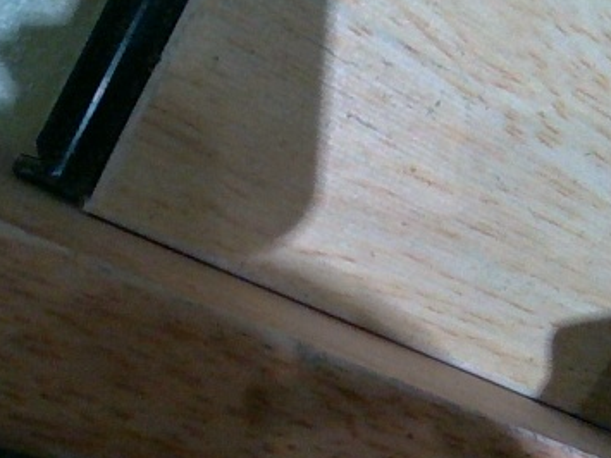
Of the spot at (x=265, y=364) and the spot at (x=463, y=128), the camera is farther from the spot at (x=463, y=128).
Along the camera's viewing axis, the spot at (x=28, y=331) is 2.4 inches out.
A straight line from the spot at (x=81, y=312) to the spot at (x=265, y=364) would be 0.7 inches long.
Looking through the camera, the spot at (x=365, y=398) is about 2.8 inches away.
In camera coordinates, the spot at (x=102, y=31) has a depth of 2.8 inches.
